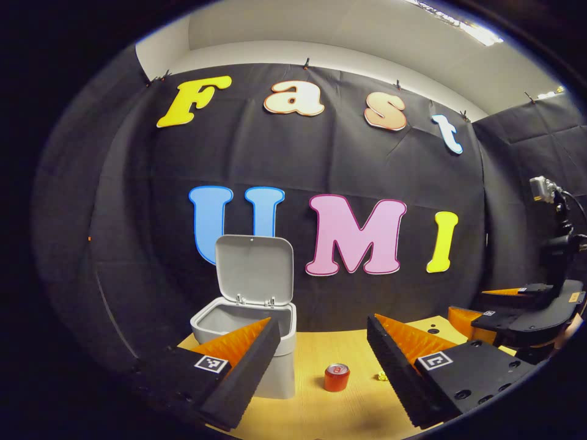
I need the depth offset of pixel (465, 123) relative to pixel (247, 275), please. Report lengths in millimeters. Number only.
153
I need the depth offset of pixel (482, 234) relative to pixel (446, 335), please. Report lengths in millimeters. Number only.
147
Camera distance of pixel (413, 255) (millimeters)? Number only.
647
Along the viewing direction, how far away is pixel (397, 250) (millimeters)? Number only.
646
Quick check: how far is pixel (446, 335) from pixel (465, 123) (millimeters)? Number only.
1220
How far off is pixel (399, 155) from pixel (247, 275) (millimeters)? Number only.
696
For this image, determine the depth of pixel (399, 155). Report lengths in millimeters. Number only.
629
How far is it from pixel (397, 250) over to pixel (482, 234) (millimeters)? Number only.
555
